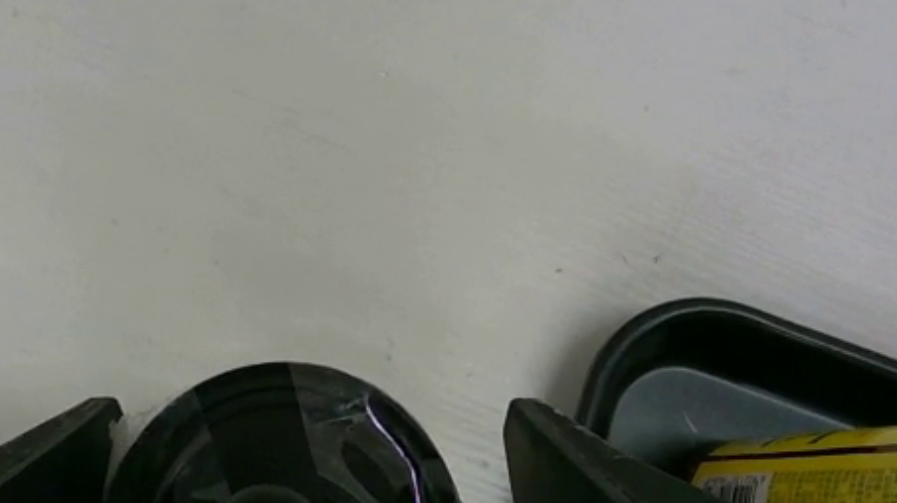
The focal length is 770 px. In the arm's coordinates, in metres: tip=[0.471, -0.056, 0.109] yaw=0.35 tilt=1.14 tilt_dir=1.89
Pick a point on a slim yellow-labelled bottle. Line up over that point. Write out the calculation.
Slim yellow-labelled bottle: pixel (886, 490)
Going straight down, the gripper lands at: (311, 417)
Offset right in the image ≈ 0.113 m
Offset up in the image ≈ -0.015 m
Image right, in the arm's axes = (cos(yaw), sin(yaw)) = (cos(0.35), sin(0.35)) = (0.939, 0.343)
Image up, in the arm's axes = (-sin(yaw), cos(yaw)) = (-0.343, 0.939)
Move = offset right × image right + offset up × image up = 0.113 × (0.939, 0.343) + (-0.015) × (-0.343, 0.939) = (0.111, 0.025) m
New position = tip + move = (0.471, -0.056) + (0.111, 0.025) = (0.582, -0.031) m
Length of the move = √(0.111² + 0.025²) = 0.114 m
Lined up before moving (within 0.02 m)? 0.114 ≥ 0.02, so no
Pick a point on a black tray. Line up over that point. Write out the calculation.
Black tray: pixel (696, 371)
Going straight down, the gripper lands at: (311, 417)
Offset right in the image ≈ 0.125 m
Offset up in the image ≈ 0.028 m
Image right, in the arm's axes = (cos(yaw), sin(yaw)) = (cos(0.35), sin(0.35)) = (0.939, 0.343)
Image up, in the arm's axes = (-sin(yaw), cos(yaw)) = (-0.343, 0.939)
Move = offset right × image right + offset up × image up = 0.125 × (0.939, 0.343) + 0.028 × (-0.343, 0.939) = (0.108, 0.069) m
New position = tip + move = (0.471, -0.056) + (0.108, 0.069) = (0.579, 0.013) m
Length of the move = √(0.108² + 0.069²) = 0.128 m
Lined up before moving (within 0.02 m)? 0.128 ≥ 0.02, so no
